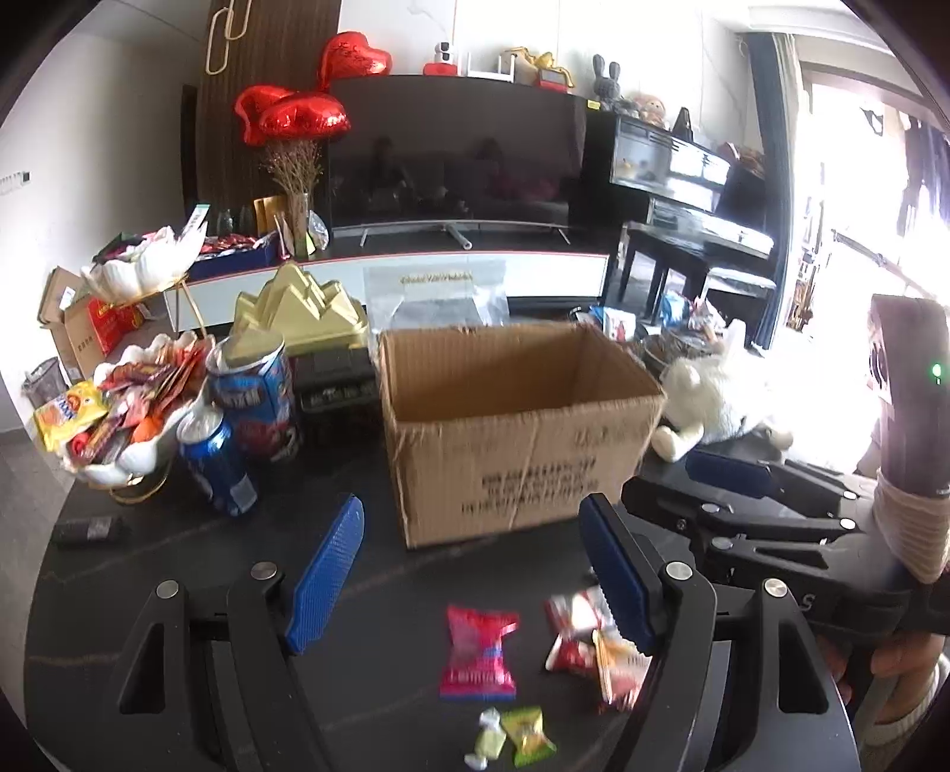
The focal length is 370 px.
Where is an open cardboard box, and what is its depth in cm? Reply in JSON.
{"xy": [517, 428], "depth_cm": 25.1}
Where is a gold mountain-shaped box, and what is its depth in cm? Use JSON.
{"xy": [300, 312], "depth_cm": 43.0}
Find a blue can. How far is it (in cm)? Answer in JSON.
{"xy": [217, 464], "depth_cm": 28.1}
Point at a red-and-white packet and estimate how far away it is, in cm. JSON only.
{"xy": [573, 630], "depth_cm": 25.1}
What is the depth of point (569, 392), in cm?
44.0
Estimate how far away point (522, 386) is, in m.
0.418
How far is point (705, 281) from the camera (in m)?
1.441
